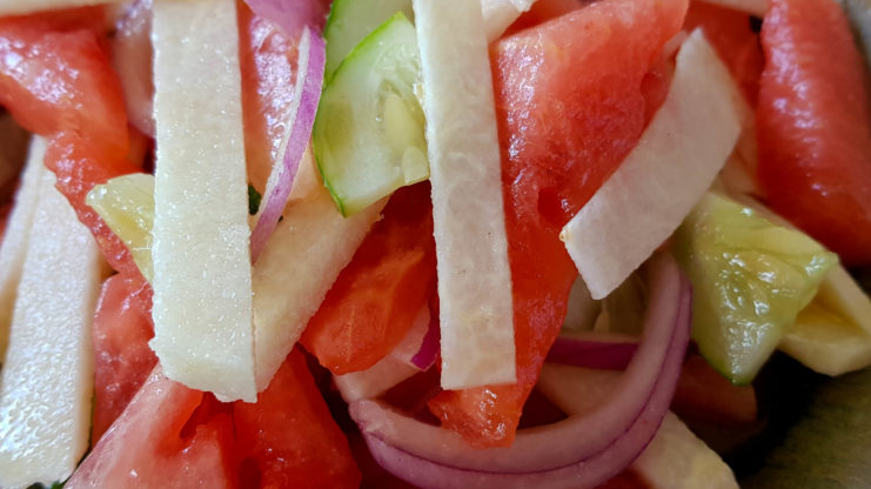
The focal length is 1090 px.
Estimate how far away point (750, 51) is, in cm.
22.4
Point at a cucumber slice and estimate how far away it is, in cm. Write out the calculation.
Location: (373, 120)
Endpoints: (352, 214), (397, 14)
Apparent size = sqrt((397 - 352)^2 + (214 - 14)^2) = 205 px
Actual size ≈ 3.2 cm
Distance = focal length * actual size / apparent size = 1090 * 3.2 / 205 = 17.0 cm
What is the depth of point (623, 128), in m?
0.172
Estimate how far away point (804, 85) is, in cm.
20.4
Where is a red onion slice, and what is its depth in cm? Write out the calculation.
Location: (569, 429)
Endpoints: (417, 459), (688, 342)
Apparent size = sqrt((688 - 417)^2 + (459 - 342)^2) = 295 px
Actual size ≈ 4.8 cm
Distance = focal length * actual size / apparent size = 1090 * 4.8 / 295 = 17.7 cm
